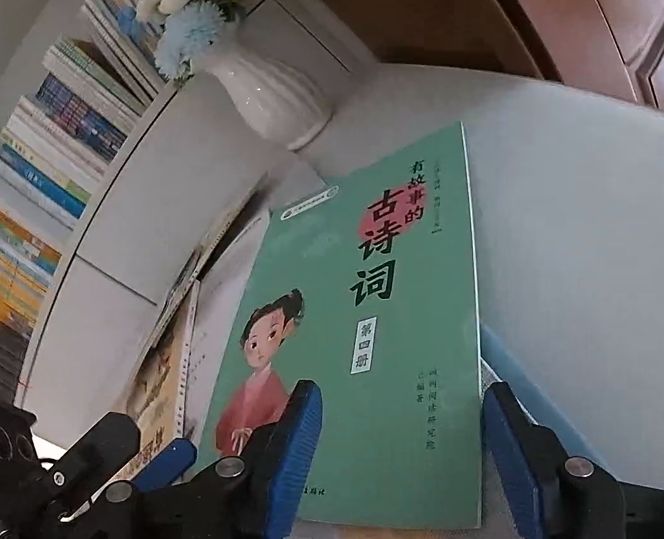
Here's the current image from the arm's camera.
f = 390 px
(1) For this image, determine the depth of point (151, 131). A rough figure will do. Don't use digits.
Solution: Forty-nine centimetres.
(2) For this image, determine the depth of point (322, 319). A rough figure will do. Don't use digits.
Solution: Twenty centimetres.
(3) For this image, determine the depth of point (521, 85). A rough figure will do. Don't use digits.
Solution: Twenty-one centimetres.
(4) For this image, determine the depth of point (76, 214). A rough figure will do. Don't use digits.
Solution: Fifty-five centimetres.
